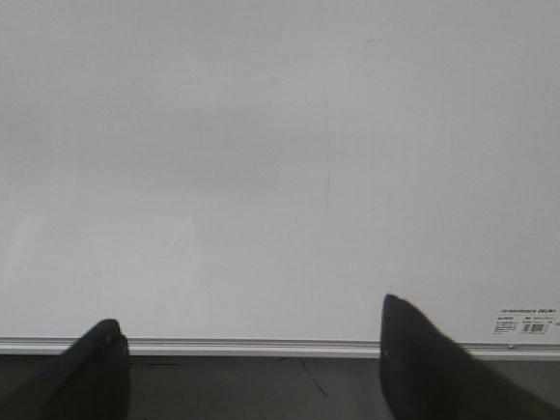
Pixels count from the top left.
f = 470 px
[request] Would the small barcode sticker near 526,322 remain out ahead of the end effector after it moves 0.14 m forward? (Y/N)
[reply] Y
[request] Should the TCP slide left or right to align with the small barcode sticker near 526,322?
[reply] right
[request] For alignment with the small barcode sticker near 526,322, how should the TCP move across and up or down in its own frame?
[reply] right: 0.230 m, then down: 0.152 m
